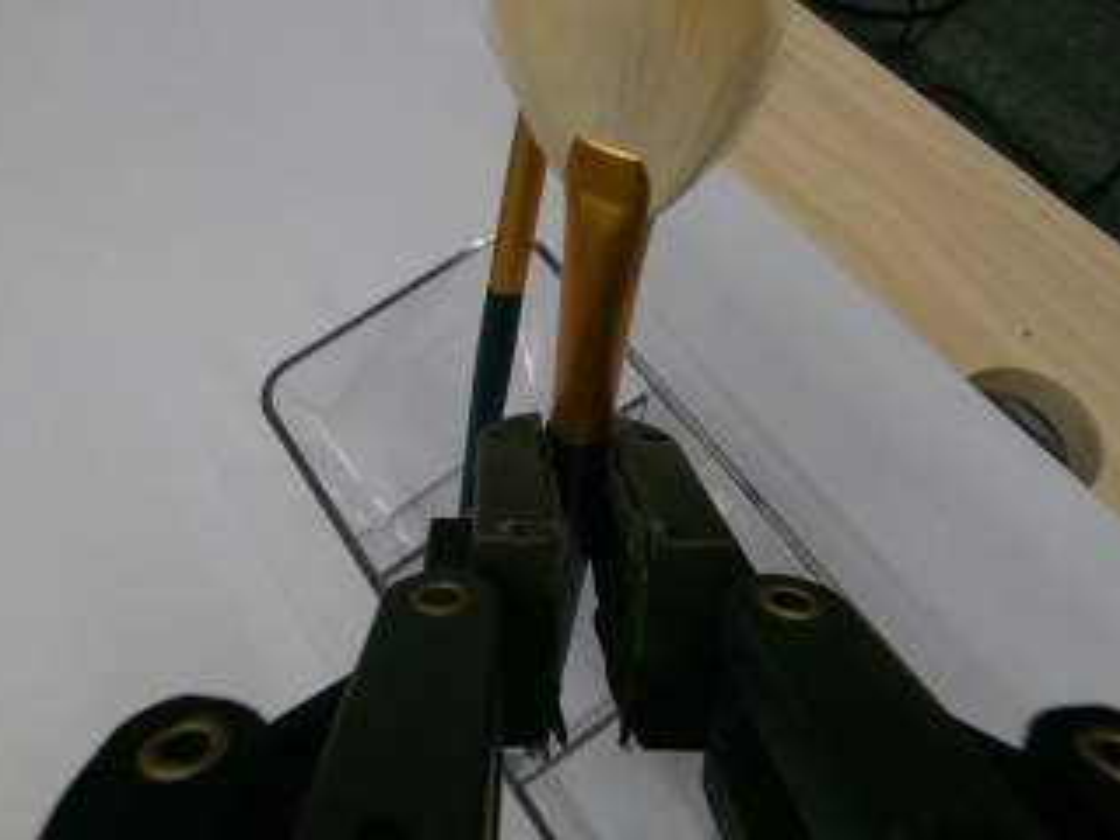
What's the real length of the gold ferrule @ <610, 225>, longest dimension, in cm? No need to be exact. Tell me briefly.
Best guess, 4cm.
